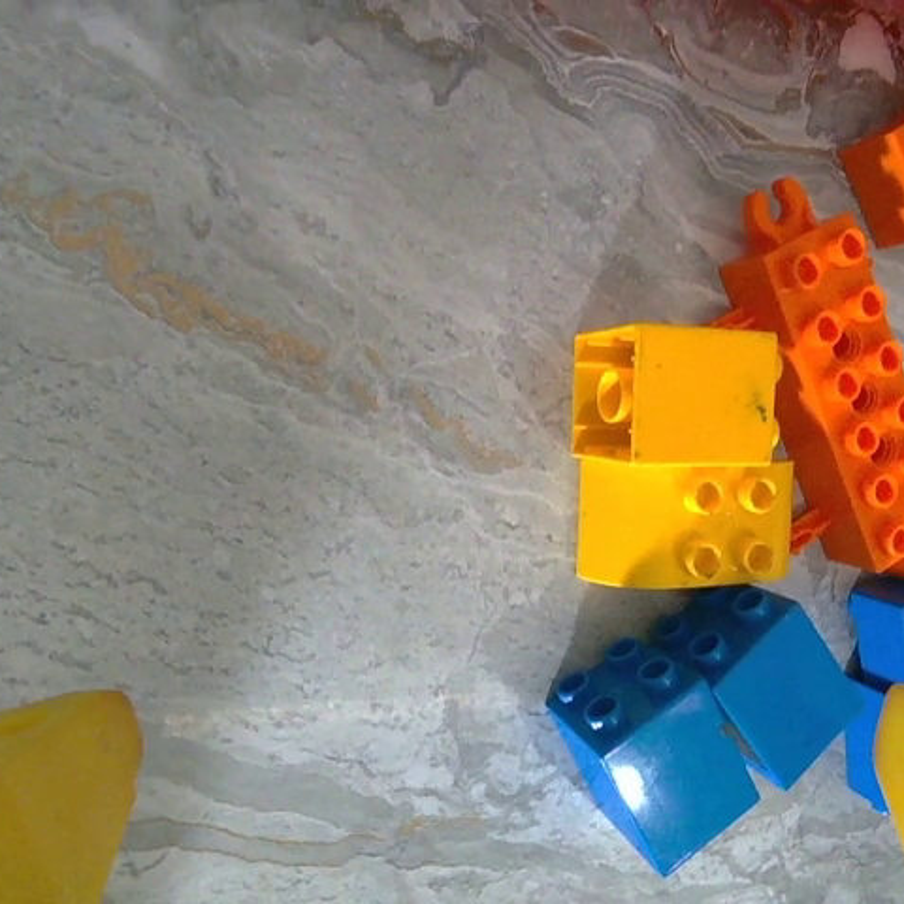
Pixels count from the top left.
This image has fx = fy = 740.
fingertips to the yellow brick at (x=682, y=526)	102mm
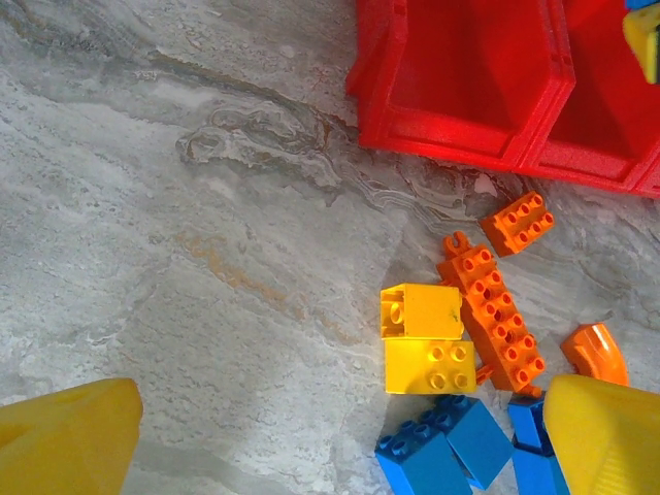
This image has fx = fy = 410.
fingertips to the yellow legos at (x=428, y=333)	152mm
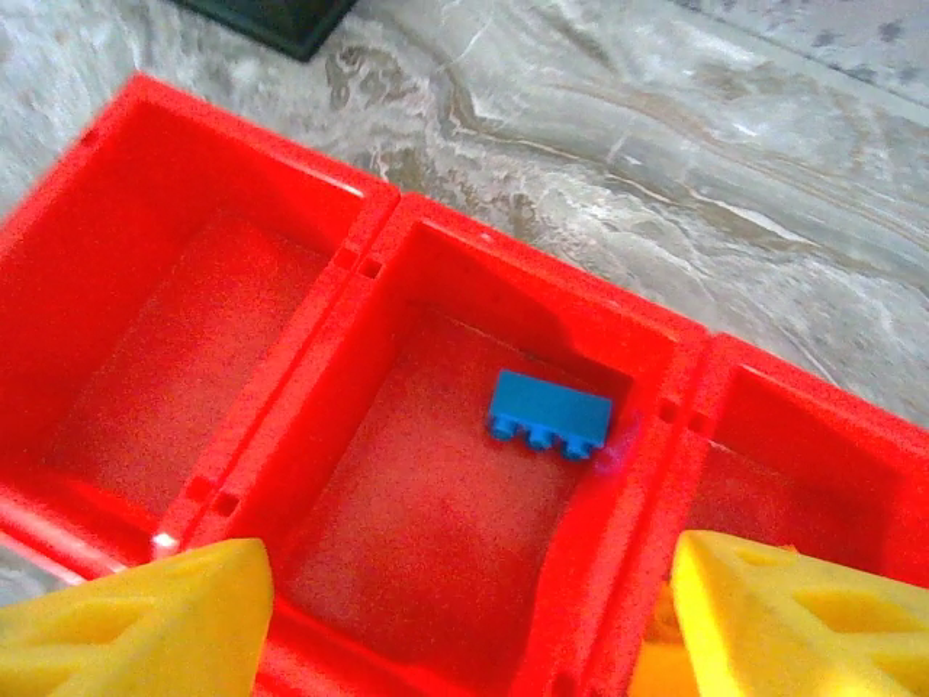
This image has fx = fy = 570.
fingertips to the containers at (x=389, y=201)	147mm
